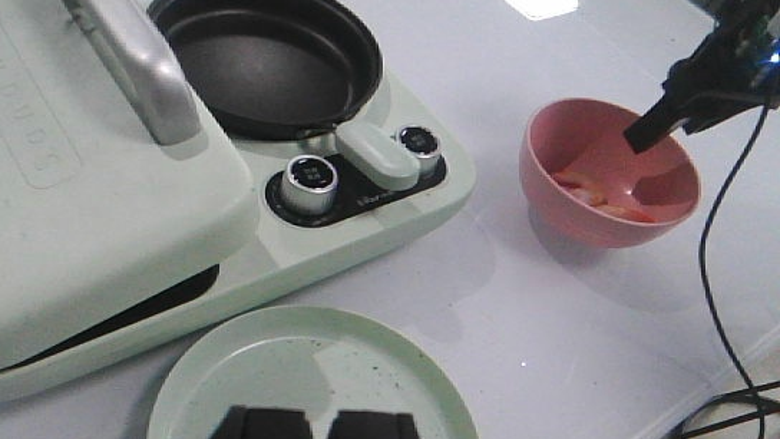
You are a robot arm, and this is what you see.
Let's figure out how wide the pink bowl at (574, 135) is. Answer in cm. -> 12.7
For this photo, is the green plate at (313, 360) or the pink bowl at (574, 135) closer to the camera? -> green plate
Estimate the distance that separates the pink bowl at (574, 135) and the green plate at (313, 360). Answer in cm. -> 30.4
